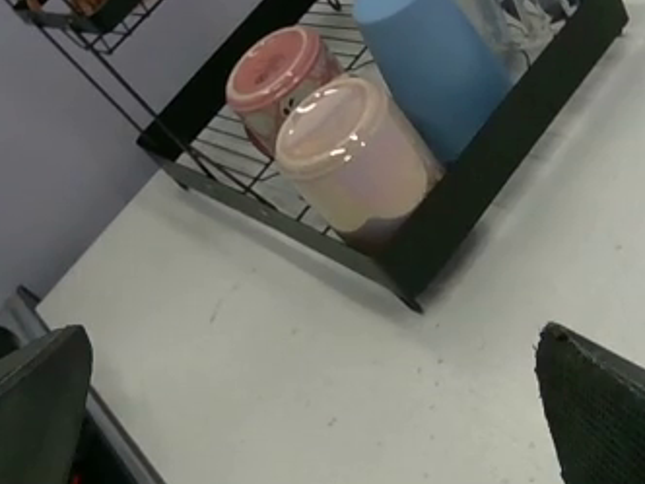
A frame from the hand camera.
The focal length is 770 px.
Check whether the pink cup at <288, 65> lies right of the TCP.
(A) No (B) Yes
(A) No

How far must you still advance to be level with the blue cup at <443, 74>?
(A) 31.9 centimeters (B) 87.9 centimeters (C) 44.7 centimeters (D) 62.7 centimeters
(A) 31.9 centimeters

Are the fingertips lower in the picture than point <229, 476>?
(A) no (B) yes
(A) no

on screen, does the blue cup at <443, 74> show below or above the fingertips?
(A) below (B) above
(B) above

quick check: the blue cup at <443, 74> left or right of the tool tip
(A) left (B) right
(B) right

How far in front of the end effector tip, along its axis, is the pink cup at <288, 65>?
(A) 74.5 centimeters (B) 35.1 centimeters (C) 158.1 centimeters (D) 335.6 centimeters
(B) 35.1 centimeters

